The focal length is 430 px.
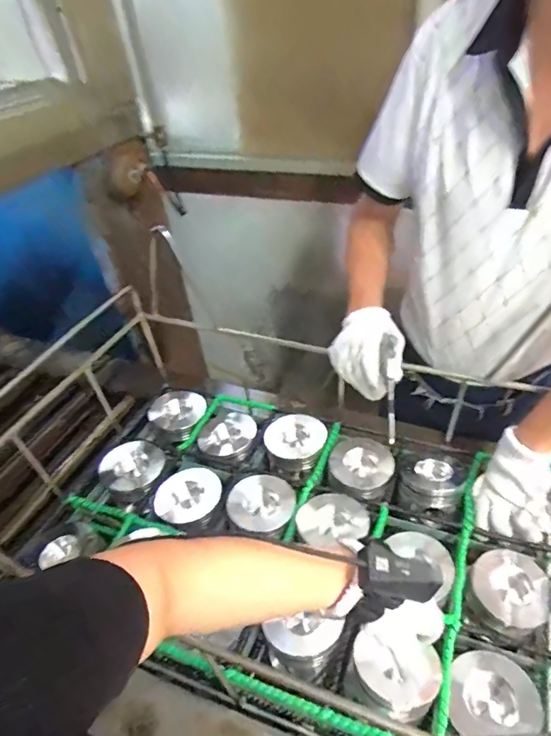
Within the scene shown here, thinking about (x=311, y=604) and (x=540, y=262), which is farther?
(x=540, y=262)

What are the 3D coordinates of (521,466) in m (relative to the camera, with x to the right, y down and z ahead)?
(0.359, 0.148, 0.583)

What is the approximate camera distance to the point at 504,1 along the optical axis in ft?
1.789

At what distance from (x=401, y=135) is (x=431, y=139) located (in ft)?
0.200

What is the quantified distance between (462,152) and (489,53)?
101mm

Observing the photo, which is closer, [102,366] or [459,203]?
[459,203]

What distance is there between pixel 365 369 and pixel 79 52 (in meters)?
0.683

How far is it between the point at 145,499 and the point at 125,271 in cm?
55.9

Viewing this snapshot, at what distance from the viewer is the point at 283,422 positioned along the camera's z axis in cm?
82.6

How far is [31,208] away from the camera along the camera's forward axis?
32.68 inches

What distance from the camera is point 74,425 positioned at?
1138 millimetres

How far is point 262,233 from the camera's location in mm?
1250

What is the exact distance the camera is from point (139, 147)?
1.004 meters

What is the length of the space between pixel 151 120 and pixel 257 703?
105.6 cm

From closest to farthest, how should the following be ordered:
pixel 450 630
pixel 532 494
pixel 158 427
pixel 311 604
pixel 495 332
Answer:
pixel 311 604 < pixel 450 630 < pixel 532 494 < pixel 495 332 < pixel 158 427

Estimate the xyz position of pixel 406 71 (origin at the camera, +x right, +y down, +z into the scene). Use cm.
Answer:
(18.3, -38.5, 63.8)

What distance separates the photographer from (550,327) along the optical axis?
62.1 cm

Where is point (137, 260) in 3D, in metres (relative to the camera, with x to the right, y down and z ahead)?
(-0.307, -0.225, 1.072)

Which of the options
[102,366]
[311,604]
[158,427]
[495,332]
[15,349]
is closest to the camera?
[311,604]

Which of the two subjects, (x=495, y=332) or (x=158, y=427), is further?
(x=158, y=427)

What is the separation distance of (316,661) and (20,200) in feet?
2.806

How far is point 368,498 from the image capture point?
0.703 m

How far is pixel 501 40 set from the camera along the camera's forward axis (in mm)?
549
